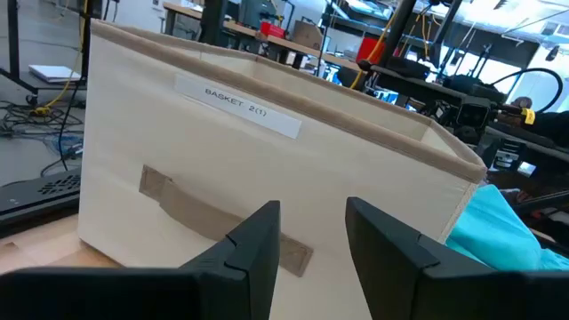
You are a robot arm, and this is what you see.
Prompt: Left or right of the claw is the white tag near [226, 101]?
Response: left

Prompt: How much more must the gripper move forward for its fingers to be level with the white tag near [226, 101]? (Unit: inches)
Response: 3.9

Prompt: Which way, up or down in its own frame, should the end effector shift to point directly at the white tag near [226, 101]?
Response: up

